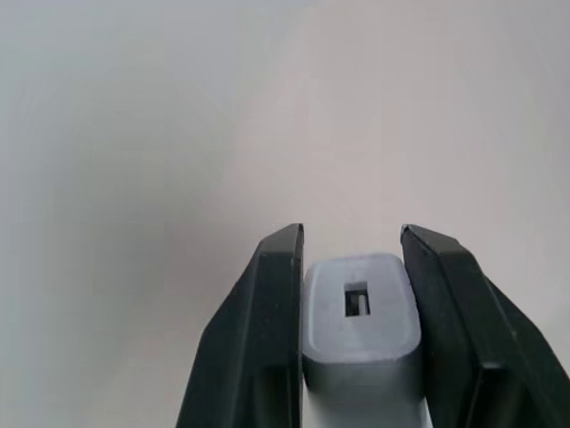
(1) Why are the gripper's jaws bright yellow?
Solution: The gripper's jaws are not yellow; they are black.
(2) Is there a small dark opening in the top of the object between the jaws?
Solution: Yes, there is a small dark opening in the top of that object.
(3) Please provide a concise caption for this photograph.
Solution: A gripper's jaws are positioned around a pale object against a plain, light background.
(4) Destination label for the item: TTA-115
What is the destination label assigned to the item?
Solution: The destination label assigned to the item is TTA-115.
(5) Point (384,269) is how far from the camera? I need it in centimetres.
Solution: 9.1
